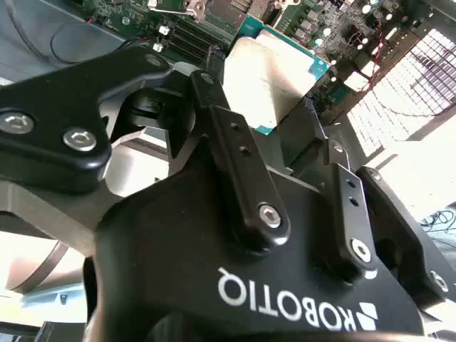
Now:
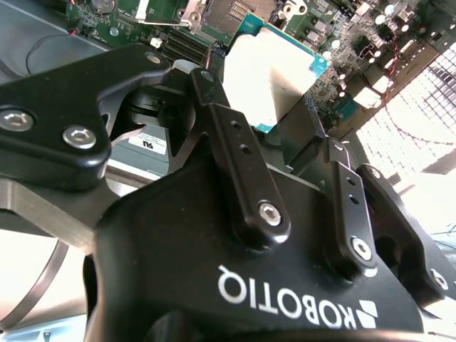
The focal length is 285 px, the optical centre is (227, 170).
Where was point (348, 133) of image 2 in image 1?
[339, 116]
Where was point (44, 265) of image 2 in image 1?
hidden
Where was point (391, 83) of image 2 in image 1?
[377, 67]
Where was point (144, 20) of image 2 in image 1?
[155, 7]
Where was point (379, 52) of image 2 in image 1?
[366, 39]
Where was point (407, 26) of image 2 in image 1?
[390, 15]
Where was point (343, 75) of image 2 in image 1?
[334, 61]
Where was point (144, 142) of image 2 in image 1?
hidden
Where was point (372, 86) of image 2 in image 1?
[361, 71]
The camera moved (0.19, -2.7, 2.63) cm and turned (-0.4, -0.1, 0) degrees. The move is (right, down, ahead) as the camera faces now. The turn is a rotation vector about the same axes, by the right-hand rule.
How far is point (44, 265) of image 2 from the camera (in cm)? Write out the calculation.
In image 1: hidden, so can't triangulate
Depth by eye: about 27.6 cm
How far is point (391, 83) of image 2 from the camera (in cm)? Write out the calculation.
In image 1: (377, 67)
Lens distortion: small
With the camera's turn undone = (377, 67) rotated by (0.4, 0.1, 0) degrees = (378, 65)
Parallax in y = 65 - 83 = -18 px
Pixels from centre = 65 - 170 = -105 px
Depth = (focal length * move down - pixels from centre * move ahead) / parallax = (285 * (-2.7) - (-105) * 2.63) / (-18) = (-769.5 - (-276.15)) / (-18) = -493.35 / (-18) = 27.4 cm
